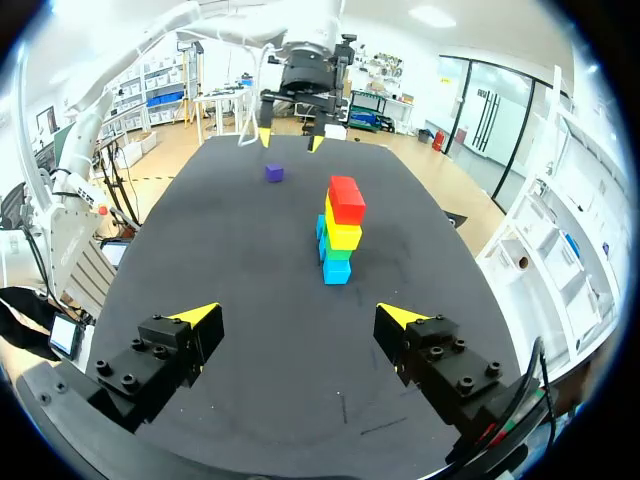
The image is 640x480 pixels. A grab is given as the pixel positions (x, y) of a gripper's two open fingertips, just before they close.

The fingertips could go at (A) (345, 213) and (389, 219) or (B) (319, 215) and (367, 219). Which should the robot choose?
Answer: B

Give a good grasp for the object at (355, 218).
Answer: [[319, 214], [366, 216]]

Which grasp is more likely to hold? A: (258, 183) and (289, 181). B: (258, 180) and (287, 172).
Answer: B

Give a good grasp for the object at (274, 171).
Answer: [[261, 175], [287, 176]]

